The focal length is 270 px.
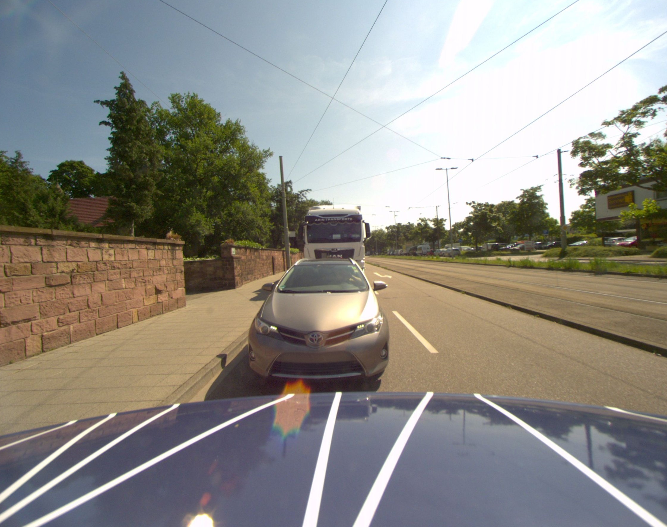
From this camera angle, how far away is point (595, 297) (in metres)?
7.65

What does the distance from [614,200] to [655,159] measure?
15.2m

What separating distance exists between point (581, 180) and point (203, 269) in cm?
2495

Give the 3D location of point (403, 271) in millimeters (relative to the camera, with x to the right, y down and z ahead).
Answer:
(5541, 608, 21087)

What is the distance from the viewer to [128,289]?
242 inches

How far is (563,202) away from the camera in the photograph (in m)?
25.6

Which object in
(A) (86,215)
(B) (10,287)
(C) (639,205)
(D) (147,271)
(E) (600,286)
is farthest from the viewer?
(A) (86,215)

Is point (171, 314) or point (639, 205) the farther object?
point (639, 205)

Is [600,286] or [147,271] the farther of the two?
[600,286]

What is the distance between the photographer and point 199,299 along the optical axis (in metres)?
11.0

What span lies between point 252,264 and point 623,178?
82.9 feet

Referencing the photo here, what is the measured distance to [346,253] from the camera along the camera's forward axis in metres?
10.6

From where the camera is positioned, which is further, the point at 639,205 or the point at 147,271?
the point at 639,205

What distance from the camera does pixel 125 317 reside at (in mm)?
6009

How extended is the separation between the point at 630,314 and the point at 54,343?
1117 centimetres

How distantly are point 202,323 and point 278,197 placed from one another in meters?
32.4

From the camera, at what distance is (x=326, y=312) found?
348 centimetres

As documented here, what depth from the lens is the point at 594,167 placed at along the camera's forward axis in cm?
2108

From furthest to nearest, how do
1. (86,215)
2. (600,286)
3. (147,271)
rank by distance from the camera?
1. (86,215)
2. (600,286)
3. (147,271)

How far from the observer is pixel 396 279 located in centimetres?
1620

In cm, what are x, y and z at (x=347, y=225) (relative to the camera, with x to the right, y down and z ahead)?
(55, -150, 1079)

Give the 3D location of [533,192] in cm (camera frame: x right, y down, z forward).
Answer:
(2863, -1025, 3790)

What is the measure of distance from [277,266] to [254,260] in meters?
5.75
